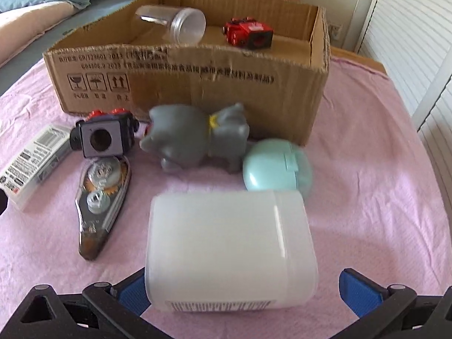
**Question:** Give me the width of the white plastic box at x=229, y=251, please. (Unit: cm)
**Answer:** 8.4

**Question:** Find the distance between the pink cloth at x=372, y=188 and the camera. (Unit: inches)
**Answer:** 8.6

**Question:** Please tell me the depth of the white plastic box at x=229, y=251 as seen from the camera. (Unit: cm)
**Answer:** 12.9

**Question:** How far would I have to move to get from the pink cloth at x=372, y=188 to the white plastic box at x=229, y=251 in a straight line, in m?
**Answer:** 0.149

